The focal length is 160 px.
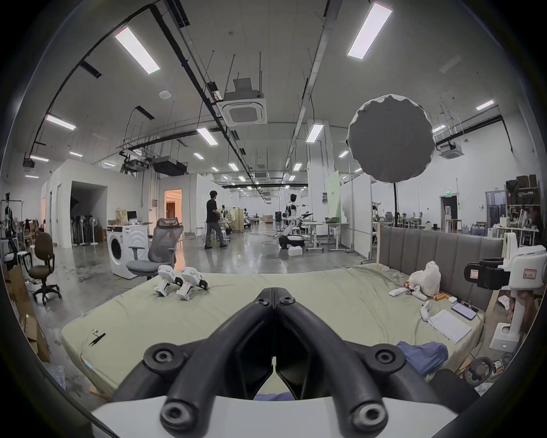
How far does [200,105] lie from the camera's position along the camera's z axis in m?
4.581

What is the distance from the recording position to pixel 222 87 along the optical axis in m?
4.028

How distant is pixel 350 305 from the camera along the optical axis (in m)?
0.702

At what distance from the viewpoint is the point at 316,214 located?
595.2 cm

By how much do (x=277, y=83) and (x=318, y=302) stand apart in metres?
5.836

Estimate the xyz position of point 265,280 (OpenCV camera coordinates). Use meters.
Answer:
(-0.063, 0.449, 1.136)

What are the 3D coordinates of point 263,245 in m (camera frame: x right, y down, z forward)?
(-0.328, 0.832, 4.982)

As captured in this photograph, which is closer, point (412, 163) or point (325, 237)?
point (412, 163)

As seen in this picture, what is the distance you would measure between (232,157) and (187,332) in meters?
8.106

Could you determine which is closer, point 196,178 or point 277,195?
point 196,178

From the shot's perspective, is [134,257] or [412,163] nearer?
[412,163]

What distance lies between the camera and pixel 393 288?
76.6 cm

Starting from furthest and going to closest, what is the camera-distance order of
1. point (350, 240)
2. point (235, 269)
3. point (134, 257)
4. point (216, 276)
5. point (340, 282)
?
point (350, 240), point (235, 269), point (134, 257), point (216, 276), point (340, 282)

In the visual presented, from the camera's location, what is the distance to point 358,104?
4.444m

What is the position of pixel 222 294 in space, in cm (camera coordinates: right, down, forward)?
(-31.0, 45.9, 87.9)

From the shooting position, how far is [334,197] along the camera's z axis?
4.317 m

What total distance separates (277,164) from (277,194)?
173.0 centimetres

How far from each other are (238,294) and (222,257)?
294.9 centimetres

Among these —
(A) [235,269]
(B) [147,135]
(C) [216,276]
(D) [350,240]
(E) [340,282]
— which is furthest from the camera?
(B) [147,135]

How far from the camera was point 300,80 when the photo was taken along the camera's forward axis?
3.839 m

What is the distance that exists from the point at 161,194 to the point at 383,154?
8274 mm

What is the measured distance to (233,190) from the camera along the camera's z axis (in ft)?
24.956

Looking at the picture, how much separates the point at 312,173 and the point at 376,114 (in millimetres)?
5455
